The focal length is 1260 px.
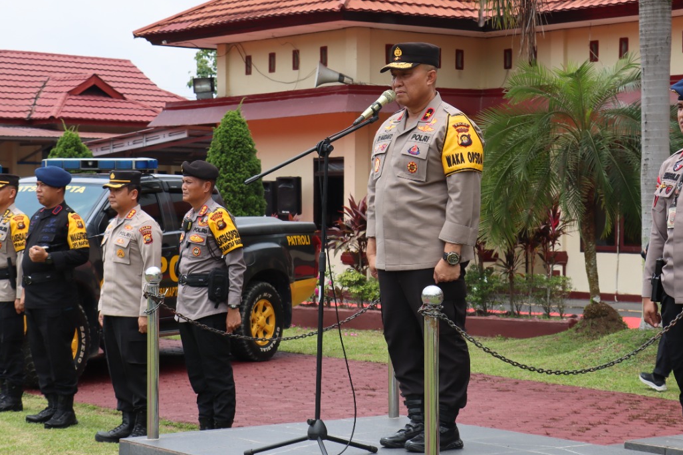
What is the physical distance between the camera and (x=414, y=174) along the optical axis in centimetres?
631

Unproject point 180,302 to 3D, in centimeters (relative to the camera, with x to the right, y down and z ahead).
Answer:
(-115, 53, 894)

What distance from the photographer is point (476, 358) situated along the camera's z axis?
582 inches

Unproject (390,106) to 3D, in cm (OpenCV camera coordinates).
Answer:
(94, -233, 2415)

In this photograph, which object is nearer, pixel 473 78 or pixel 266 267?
pixel 266 267

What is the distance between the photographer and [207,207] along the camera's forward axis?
8.96 metres

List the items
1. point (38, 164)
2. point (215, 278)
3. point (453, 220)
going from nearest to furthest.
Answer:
point (453, 220) → point (215, 278) → point (38, 164)

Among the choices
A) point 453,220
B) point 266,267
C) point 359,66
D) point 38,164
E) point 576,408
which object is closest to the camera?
point 453,220

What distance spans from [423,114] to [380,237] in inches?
26.2

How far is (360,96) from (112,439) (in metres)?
15.2

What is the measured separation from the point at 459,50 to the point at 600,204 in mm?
9907

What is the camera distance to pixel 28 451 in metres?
8.76

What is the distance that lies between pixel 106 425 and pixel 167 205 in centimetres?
368

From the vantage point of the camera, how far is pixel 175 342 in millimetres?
16643

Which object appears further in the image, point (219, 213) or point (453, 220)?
point (219, 213)

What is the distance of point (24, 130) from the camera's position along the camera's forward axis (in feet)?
109

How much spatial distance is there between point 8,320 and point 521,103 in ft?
26.5

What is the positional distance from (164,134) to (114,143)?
1.94 metres

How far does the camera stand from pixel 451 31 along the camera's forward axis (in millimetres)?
24814

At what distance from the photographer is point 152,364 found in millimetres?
7169

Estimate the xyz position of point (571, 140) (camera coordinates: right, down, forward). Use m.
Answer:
(2.90, -1.09, 15.91)

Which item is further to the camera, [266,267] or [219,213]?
[266,267]

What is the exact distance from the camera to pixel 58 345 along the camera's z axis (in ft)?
32.4
